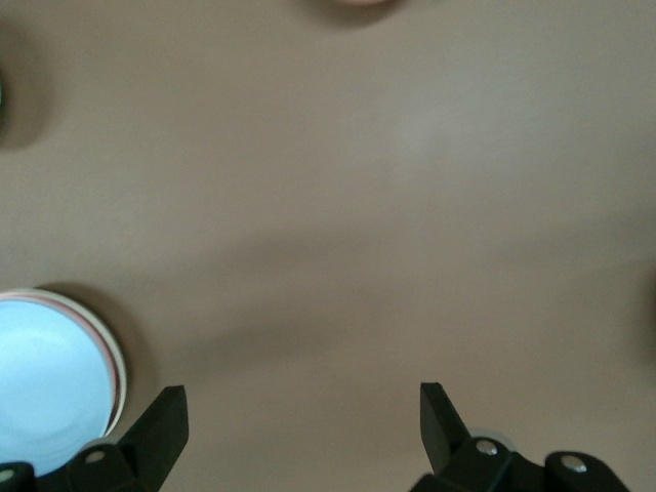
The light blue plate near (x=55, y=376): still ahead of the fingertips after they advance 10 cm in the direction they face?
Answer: Yes.
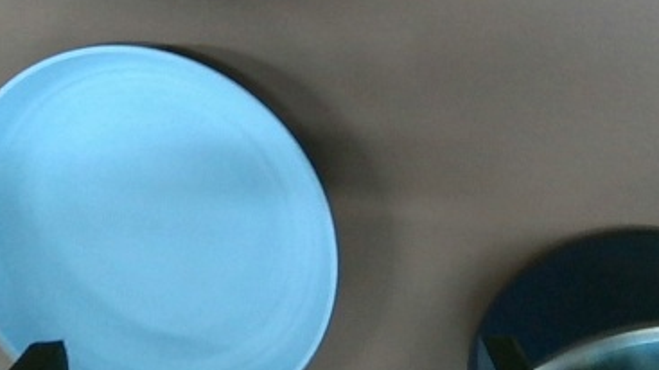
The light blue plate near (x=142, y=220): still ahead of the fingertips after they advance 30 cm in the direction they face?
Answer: No.
